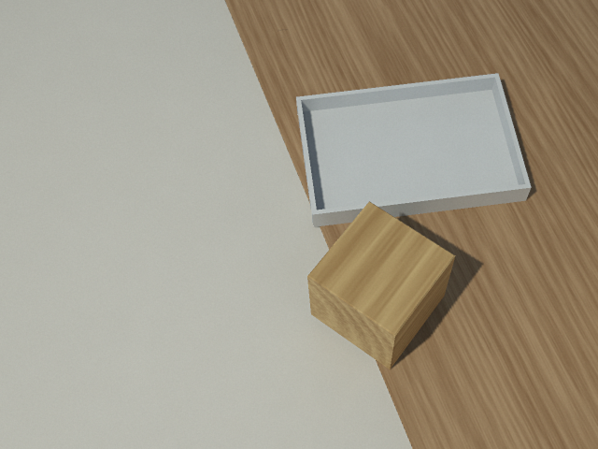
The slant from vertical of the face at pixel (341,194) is 90°.
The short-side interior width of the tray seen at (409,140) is 4.9 cm.
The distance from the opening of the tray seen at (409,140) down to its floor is 0.8 cm.
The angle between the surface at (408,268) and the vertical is 90°.
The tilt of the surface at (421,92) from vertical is 0°.
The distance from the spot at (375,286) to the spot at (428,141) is 8.5 cm.
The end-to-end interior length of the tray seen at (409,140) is 7.7 cm.
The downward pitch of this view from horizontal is 62°.
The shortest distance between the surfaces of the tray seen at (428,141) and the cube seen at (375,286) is 1.0 cm.
